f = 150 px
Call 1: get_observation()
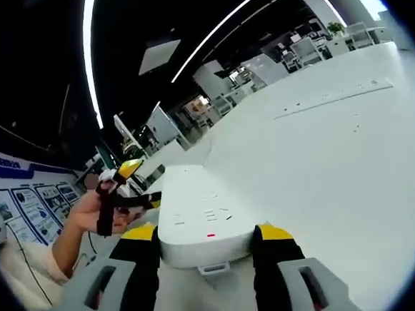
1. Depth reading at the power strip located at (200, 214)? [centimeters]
12 cm
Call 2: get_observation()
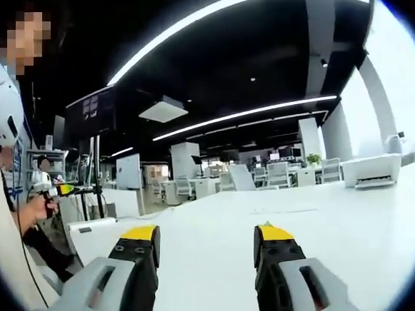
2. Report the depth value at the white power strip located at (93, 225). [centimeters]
42 cm
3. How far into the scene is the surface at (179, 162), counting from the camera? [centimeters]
507 cm
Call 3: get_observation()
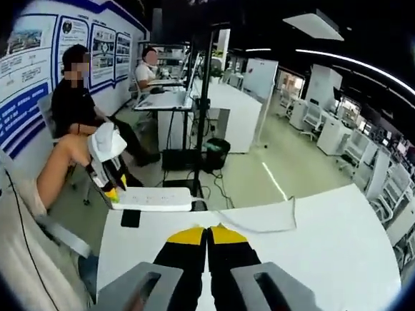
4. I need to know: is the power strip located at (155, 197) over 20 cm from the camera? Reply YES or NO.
YES
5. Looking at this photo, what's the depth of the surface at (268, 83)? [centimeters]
179 cm
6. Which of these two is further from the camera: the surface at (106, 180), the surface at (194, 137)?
the surface at (194, 137)
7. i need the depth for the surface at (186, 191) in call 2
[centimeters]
405 cm
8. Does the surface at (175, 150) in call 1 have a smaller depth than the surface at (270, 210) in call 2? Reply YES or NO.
NO
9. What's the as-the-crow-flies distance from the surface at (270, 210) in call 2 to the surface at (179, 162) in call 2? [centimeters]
467 cm
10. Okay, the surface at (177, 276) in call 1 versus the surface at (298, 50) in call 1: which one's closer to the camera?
the surface at (177, 276) in call 1
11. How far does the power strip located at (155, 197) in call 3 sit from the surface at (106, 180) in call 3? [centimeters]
14 cm
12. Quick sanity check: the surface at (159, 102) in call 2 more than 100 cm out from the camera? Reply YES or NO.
YES
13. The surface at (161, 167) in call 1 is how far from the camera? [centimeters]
197 cm
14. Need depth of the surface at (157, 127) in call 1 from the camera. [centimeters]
273 cm
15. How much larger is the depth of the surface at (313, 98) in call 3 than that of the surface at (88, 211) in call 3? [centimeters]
353 cm
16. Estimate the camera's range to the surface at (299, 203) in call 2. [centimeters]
56 cm
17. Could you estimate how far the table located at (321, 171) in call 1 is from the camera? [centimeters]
12 cm
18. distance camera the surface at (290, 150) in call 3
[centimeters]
245 cm
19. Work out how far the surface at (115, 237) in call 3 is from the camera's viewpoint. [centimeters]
27 cm
